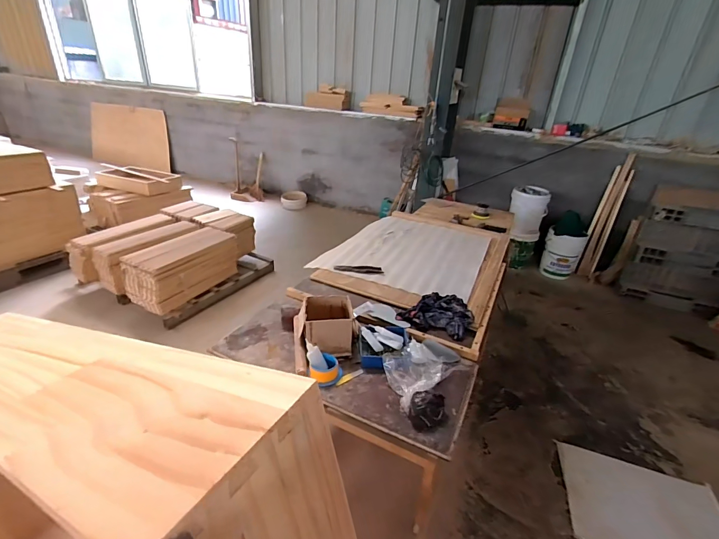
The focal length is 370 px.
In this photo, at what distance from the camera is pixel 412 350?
1.03 m

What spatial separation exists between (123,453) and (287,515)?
10.4cm

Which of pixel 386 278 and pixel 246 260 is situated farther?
pixel 246 260

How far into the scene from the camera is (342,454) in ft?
4.50

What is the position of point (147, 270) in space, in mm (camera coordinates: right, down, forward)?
(-1195, 7, 2068)

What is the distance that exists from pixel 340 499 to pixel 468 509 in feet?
4.67

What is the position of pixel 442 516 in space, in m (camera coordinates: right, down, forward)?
(0.303, 0.906, 1.343)

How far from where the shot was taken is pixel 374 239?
174.6 centimetres

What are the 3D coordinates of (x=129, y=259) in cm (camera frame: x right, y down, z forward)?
(-130.8, -5.6, 208.6)

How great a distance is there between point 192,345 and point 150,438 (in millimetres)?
2365

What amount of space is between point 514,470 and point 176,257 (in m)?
2.06

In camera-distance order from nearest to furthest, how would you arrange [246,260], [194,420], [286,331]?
[194,420] → [286,331] → [246,260]

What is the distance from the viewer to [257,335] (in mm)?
1103

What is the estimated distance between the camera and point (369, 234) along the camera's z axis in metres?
1.81

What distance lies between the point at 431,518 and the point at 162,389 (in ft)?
4.42

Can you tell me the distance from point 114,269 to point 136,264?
0.570 ft

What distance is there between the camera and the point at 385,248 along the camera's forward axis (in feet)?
5.46

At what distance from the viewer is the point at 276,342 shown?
107.4 centimetres

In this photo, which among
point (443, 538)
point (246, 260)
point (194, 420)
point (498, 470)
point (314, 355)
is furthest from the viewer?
point (246, 260)

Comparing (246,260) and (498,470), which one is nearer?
(498,470)

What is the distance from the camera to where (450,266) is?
1.55 metres

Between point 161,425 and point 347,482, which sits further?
point 347,482

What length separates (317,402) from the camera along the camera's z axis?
0.25 metres
